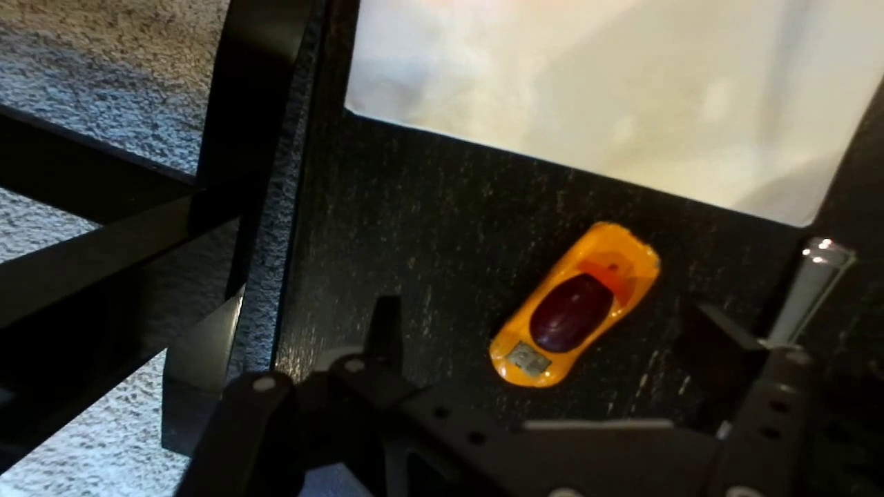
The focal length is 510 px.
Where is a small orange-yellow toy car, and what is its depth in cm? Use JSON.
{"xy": [597, 284], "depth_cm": 17.1}
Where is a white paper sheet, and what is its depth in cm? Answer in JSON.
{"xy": [692, 97], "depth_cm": 16.6}
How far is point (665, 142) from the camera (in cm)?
17.1
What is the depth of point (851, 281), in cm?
18.0
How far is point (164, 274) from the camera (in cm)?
39.8
